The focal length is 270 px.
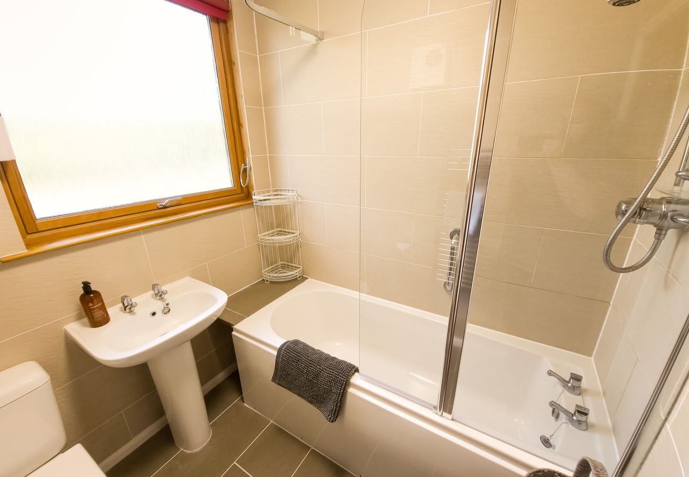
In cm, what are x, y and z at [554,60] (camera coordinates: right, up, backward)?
(78, 66, -102)

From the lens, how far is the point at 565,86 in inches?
40.4

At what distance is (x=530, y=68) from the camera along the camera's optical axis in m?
1.06

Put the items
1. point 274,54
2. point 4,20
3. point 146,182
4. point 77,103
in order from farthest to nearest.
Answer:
point 274,54 > point 146,182 > point 77,103 > point 4,20

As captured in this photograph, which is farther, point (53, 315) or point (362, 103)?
point (362, 103)

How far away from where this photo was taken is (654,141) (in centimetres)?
95

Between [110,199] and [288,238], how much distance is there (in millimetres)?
910

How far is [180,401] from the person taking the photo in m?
1.25

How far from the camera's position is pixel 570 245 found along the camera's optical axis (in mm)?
1153

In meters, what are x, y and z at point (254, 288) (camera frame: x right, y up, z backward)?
(-0.60, -0.33, -1.83)

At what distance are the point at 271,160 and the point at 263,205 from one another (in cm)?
31

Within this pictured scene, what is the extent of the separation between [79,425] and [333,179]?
5.36ft

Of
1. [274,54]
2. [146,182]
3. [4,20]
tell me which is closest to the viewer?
[4,20]

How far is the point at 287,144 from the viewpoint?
173 cm

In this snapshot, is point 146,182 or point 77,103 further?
point 146,182

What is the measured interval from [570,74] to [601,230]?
1.98 ft

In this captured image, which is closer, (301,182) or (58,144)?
(58,144)

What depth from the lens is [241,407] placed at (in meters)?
1.59

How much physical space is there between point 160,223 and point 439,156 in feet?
4.43

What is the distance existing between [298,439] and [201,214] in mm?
1273

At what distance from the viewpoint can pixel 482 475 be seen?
885 mm

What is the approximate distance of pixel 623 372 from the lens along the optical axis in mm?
959

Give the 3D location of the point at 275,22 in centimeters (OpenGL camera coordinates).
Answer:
(-39, 120, -153)
